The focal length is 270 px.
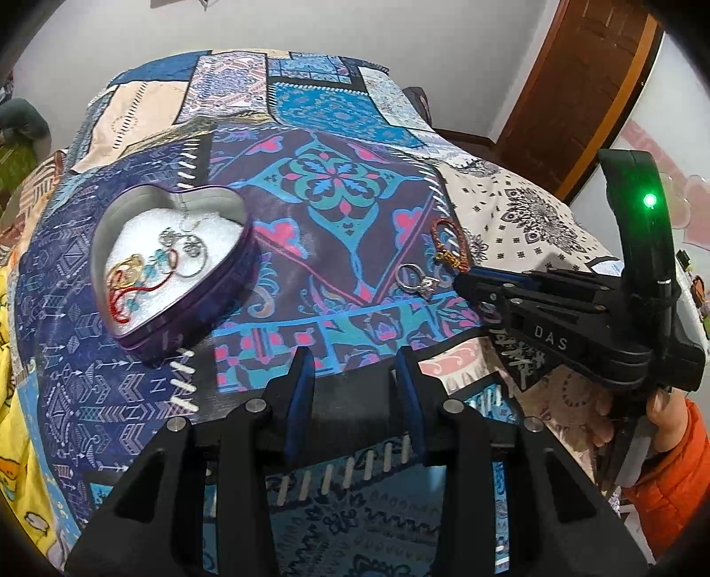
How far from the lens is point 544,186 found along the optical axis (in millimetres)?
1432

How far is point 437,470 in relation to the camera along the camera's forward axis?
0.107 metres

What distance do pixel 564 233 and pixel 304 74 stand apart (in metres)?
0.576

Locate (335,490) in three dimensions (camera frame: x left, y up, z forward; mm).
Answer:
(9, -89, 95)

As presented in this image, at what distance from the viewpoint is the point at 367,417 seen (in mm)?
121

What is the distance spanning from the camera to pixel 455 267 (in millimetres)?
200

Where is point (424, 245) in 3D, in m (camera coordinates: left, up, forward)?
(-0.050, 0.030, 0.196)

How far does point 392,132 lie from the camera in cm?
43.6

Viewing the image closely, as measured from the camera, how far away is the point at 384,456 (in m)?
0.110

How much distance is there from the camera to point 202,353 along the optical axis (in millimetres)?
117

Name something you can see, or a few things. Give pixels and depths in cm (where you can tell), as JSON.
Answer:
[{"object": "yellow blanket", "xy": [13, 400]}, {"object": "purple heart-shaped tin", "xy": [178, 275], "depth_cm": 11.1}, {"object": "wooden door", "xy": [586, 84]}, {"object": "bracelet", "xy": [451, 244]}]

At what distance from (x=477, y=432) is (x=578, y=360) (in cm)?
6.8

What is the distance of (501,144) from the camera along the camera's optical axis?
168.7cm

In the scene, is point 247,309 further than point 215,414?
Yes

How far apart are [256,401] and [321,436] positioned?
5.0 centimetres

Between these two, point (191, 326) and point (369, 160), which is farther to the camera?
point (369, 160)

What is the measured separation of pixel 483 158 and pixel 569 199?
3.222ft

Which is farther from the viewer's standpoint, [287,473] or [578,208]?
[578,208]
